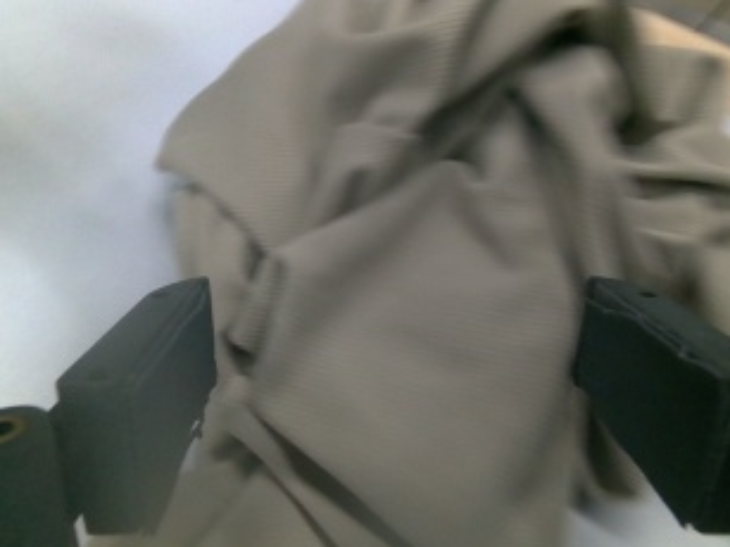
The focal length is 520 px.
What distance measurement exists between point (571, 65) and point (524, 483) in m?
0.076

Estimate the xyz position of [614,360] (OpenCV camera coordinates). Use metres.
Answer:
(0.039, 0.014, 0.082)

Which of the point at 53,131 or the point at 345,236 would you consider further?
the point at 53,131

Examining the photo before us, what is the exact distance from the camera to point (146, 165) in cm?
19.5

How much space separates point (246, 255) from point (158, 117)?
140 mm

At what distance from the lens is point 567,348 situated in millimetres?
89

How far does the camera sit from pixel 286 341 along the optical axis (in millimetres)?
88

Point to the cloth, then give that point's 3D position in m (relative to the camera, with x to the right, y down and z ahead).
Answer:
(407, 286), at (0.007, 0.002, 0.091)

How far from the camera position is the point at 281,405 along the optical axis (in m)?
0.086

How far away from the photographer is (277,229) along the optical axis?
10.0cm

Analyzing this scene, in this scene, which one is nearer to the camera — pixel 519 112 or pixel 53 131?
pixel 519 112

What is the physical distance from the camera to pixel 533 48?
0.098 meters

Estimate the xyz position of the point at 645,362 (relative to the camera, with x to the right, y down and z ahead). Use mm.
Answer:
(41, 13, 76)

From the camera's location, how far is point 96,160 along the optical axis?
0.195 metres

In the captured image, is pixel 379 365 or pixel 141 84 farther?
pixel 141 84

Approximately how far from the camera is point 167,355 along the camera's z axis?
71mm

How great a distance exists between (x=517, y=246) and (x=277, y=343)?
4.5 cm

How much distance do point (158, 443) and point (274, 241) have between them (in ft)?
0.144
